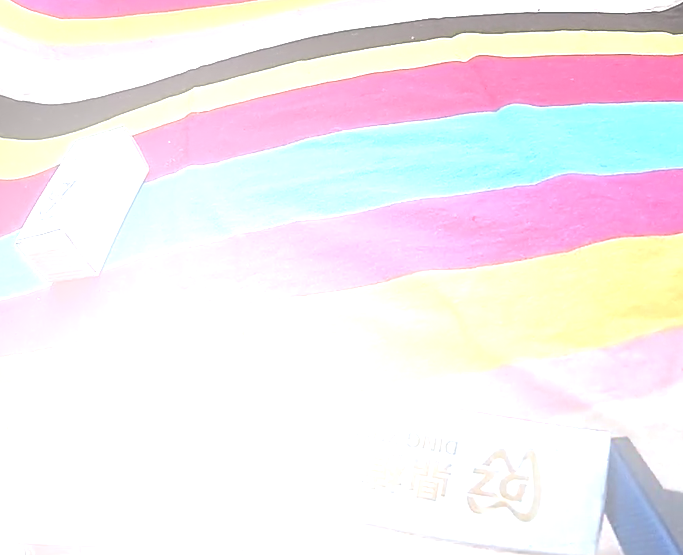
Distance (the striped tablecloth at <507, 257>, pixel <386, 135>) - 0.101 metres.
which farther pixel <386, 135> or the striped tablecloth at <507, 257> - Pixel <386, 135>.
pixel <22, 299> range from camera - 0.241 metres.
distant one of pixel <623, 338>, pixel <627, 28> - Pixel <627, 28>.
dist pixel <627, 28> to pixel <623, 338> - 0.297 metres.
